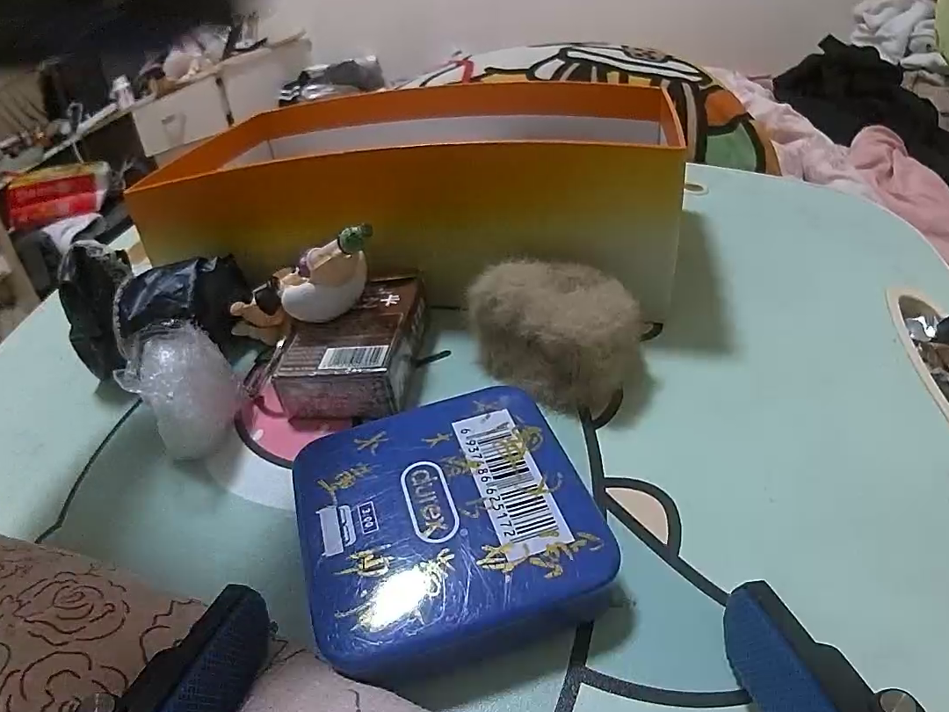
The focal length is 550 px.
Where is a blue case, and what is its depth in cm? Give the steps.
Position in the image: (454, 536)
Endpoints: (306, 576), (587, 490)
Span in the image = √((587 - 306)² + (576 - 490)²) = 294 px
True span ≈ 6.0 cm
Distance = focal length × true span / span in the image = 550 × 6.0 / 294 = 11.2 cm
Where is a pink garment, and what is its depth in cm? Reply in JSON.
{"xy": [909, 187], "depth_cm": 50.8}
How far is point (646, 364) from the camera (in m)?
0.176
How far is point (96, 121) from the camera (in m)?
1.146
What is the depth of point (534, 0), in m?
1.019
